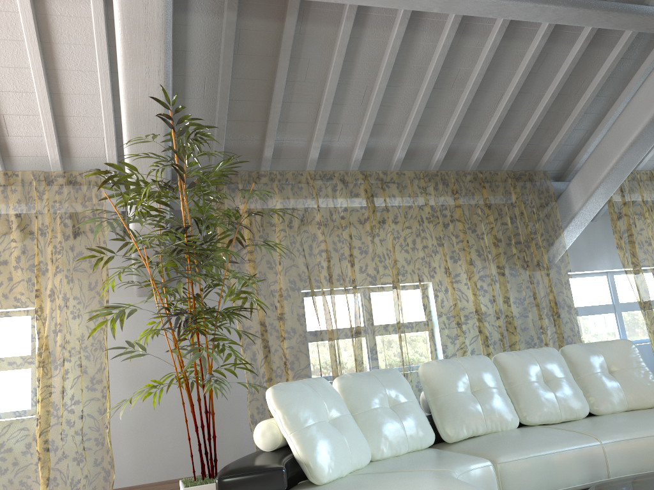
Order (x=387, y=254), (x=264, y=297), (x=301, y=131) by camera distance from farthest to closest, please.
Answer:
(x=264, y=297)
(x=387, y=254)
(x=301, y=131)

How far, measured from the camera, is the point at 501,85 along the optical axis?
16.5 ft

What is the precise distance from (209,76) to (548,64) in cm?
293

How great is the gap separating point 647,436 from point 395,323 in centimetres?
773

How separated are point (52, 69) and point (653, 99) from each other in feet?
15.9

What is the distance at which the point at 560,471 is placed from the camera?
8.24ft

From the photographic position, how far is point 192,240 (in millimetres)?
3020

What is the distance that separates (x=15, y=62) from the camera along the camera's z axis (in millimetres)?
3880

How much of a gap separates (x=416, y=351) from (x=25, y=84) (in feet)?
25.5

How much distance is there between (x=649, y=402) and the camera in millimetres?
3229

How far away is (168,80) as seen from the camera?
361 centimetres

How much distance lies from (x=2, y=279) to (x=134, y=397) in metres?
7.67

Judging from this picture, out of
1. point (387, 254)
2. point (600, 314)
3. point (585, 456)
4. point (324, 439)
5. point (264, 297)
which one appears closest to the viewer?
point (324, 439)

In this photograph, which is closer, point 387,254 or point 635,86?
point 635,86

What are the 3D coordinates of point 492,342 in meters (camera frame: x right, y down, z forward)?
(2.97, 1.76, 10.19)

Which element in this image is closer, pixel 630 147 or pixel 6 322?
pixel 630 147

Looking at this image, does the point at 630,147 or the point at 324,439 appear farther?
the point at 630,147

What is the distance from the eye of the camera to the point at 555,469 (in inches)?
98.8

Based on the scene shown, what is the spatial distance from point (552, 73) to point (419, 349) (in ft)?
19.6

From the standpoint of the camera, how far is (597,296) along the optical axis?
7.00 meters

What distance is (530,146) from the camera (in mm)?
5768

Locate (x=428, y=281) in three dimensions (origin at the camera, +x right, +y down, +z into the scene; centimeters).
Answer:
(182, 66, 1018)

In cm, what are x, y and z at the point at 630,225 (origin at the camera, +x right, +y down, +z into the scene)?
(849, -55, 1586)
